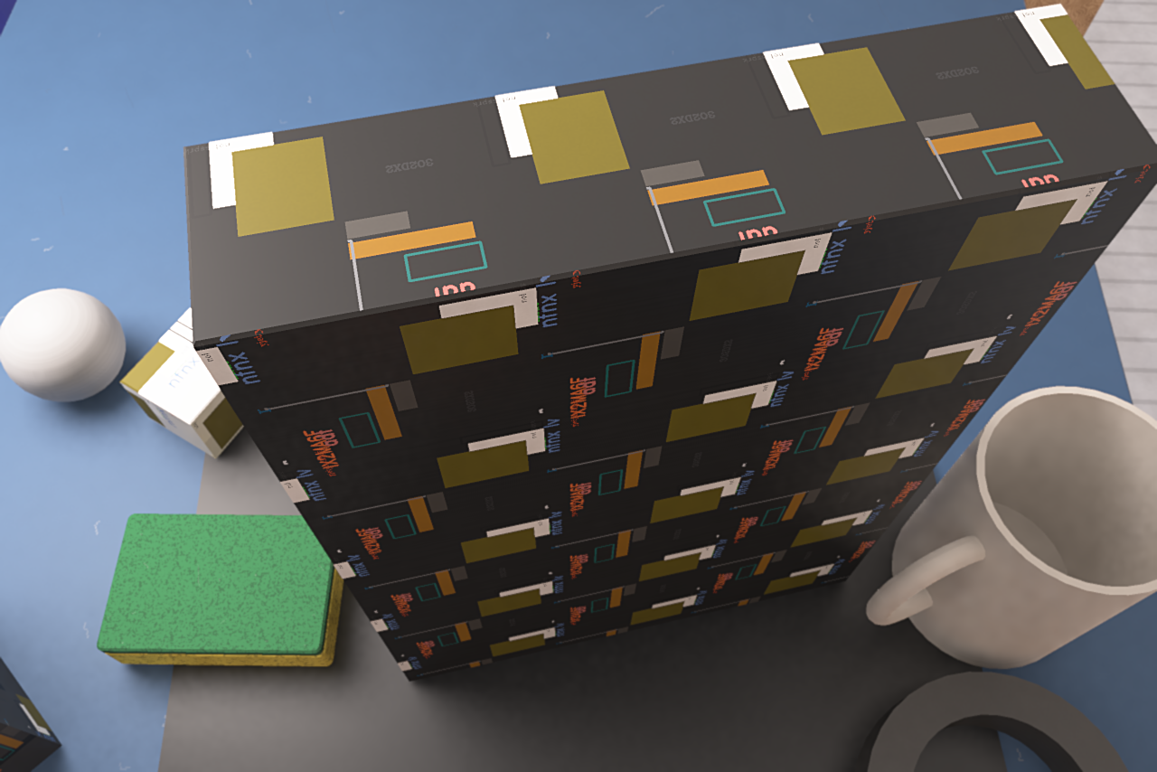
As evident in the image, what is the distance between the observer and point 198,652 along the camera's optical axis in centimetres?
42.1

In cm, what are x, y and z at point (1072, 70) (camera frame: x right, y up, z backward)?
(11.3, 7.2, -22.5)

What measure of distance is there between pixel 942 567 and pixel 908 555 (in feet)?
0.25

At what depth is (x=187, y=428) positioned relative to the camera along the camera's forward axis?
1.544ft

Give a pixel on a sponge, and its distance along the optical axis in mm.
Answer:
(221, 592), 432 mm

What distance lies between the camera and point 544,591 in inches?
14.59

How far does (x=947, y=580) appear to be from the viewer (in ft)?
1.34

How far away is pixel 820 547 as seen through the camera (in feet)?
1.33

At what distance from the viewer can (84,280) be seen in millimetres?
548

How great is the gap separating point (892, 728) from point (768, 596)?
0.08 meters

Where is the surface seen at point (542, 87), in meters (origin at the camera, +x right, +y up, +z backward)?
(-0.023, 0.190, -0.623)

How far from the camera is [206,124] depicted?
605 millimetres

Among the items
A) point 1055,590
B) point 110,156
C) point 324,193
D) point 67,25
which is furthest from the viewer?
point 67,25

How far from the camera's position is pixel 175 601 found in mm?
430

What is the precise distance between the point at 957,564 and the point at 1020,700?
3.59 inches

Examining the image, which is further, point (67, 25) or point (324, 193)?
point (67, 25)

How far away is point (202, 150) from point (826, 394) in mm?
171

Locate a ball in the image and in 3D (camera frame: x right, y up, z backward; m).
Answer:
(61,345), at (-0.247, 0.019, -0.469)

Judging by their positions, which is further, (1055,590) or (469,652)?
(469,652)
